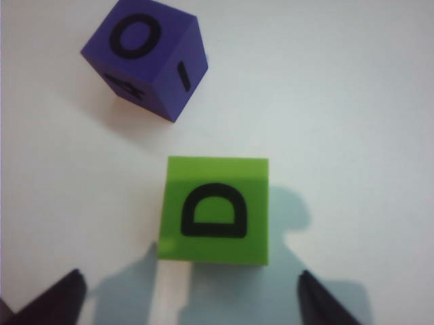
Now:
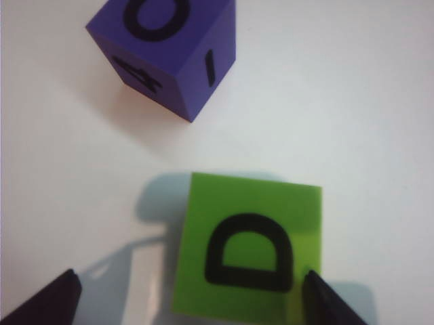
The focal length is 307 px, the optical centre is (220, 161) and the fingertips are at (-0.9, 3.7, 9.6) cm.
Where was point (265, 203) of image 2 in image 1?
[225, 174]
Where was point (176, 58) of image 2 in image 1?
[152, 70]
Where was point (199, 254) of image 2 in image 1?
[176, 216]
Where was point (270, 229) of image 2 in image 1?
[229, 193]
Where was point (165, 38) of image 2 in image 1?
[143, 55]
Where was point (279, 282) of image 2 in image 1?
[237, 231]
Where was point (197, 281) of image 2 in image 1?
[175, 236]
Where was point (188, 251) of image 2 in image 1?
[168, 215]
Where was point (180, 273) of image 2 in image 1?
[162, 232]
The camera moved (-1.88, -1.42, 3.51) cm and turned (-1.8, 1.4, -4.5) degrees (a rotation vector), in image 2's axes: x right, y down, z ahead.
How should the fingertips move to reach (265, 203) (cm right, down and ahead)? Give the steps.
Match in image 1: (225, 174)
Lens distortion: small
With the camera's turn undone = (225, 174) rotated by (1.8, -1.4, 4.5) degrees = (217, 164)
Disparity in x = 217 - 265 = -48 px
Pixels from centre = 217 - 220 = -3 px
Depth = (focal length * move right - pixels from centre * move ahead) / disparity = (307 * (-1.88) - (-3) * 3.51) / (-48) = (-577.16 - (-10.53)) / (-48) = -566.63 / (-48) = 11.8 cm
Right of the camera = (x - centre x) * depth / focal length = (265 - 220) * 11.8 / 307 = 1.7 cm
Down from the camera = (y - centre y) * depth / focal length = (203 - 161) * 11.8 / 307 = 1.6 cm
From the fingertips = (right, down, depth) - fingertips = (1.7, 1.6, 11.8) - (-0.9, 3.7, 9.6) = (2.6, -2.1, 2.2) cm
Between the fingers? no
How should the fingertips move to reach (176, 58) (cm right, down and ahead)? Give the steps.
Match in image 1: (152, 70)
Lens distortion: small
With the camera's turn undone = (152, 70) rotated by (1.8, -1.4, 4.5) degrees = (151, 53)
Disparity in x = 151 - 176 = -25 px
Pixels from centre = 151 - 220 = -69 px
Depth = (focal length * move right - pixels from centre * move ahead) / disparity = (307 * (-1.88) - (-69) * 3.51) / (-25) = (-577.16 - (-242.19)) / (-25) = -334.97 / (-25) = 13.4 cm
Right of the camera = (x - centre x) * depth / focal length = (176 - 220) * 13.4 / 307 = -1.9 cm
Down from the camera = (y - centre y) * depth / focal length = (58 - 161) * 13.4 / 307 = -4.5 cm
From the fingertips = (right, down, depth) - fingertips = (-1.9, -4.5, 13.4) - (-0.9, 3.7, 9.6) = (-1.0, -8.2, 3.8) cm
Between the fingers? no
